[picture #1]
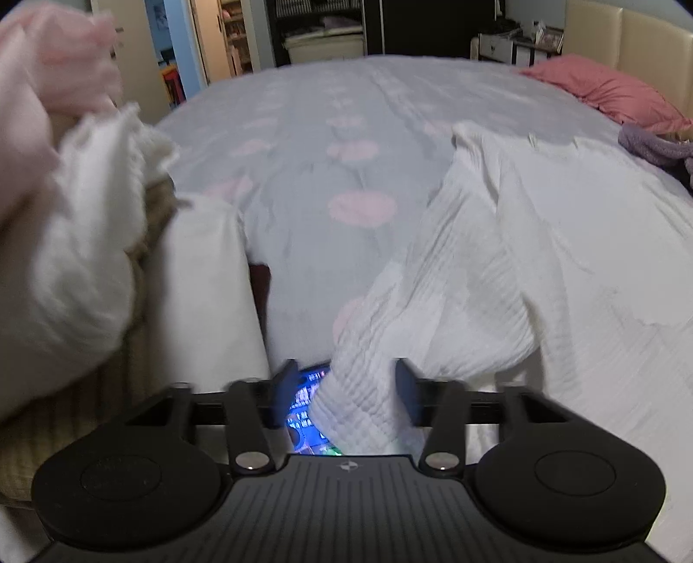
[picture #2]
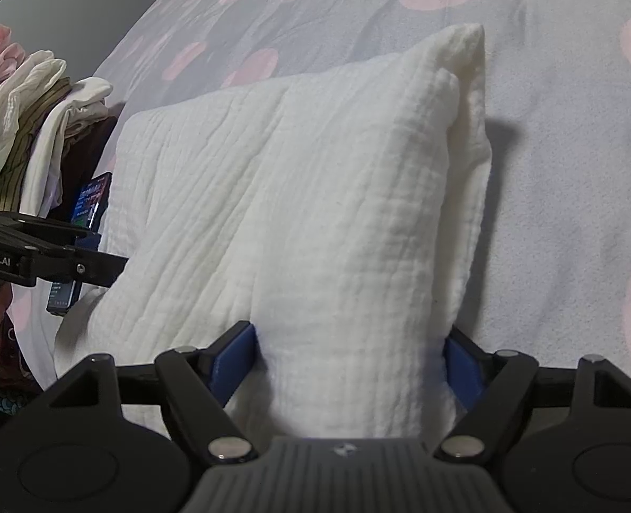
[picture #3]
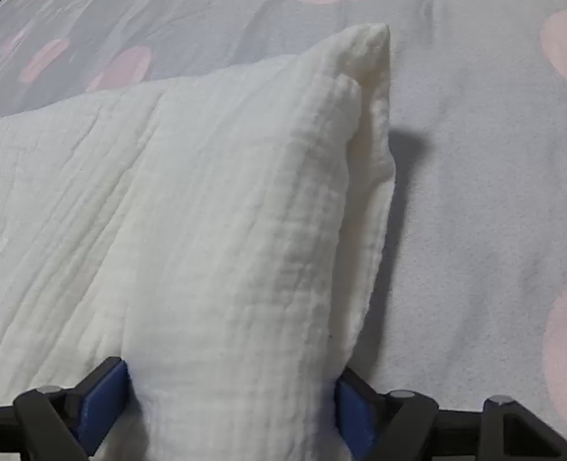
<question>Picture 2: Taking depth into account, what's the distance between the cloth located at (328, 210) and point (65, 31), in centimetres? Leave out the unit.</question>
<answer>195.7</answer>
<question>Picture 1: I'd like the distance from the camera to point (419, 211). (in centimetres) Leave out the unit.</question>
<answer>31.4</answer>
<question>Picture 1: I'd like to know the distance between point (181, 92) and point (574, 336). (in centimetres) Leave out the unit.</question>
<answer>399.7</answer>
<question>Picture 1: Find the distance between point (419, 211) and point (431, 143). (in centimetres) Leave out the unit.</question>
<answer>19.2</answer>
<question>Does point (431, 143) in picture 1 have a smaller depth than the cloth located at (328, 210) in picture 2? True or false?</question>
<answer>false</answer>
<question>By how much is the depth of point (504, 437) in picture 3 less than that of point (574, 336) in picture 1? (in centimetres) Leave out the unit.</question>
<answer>13.2</answer>
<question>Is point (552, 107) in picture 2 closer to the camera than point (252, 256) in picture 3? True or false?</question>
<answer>false</answer>
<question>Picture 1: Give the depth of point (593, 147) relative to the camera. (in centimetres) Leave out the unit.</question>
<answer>41.9</answer>
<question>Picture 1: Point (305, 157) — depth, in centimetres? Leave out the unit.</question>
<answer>42.1</answer>
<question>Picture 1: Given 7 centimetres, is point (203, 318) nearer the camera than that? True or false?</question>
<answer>false</answer>
